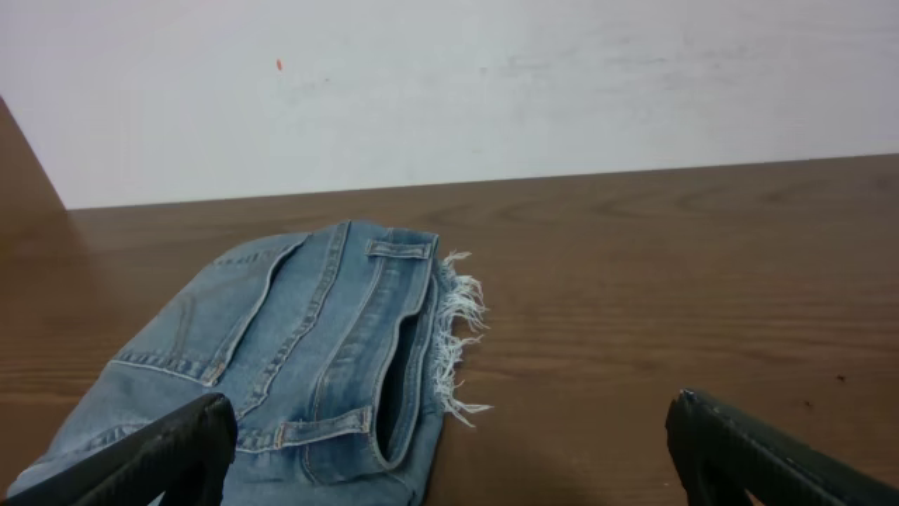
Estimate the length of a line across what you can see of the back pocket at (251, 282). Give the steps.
True span ≈ 14.4 cm
Edges: (164, 370), (301, 233)
Span in pixels = √((301 − 164)² + (370 − 233)²) = 194 px
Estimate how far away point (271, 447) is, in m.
0.217
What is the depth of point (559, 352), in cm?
33.8
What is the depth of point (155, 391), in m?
0.264
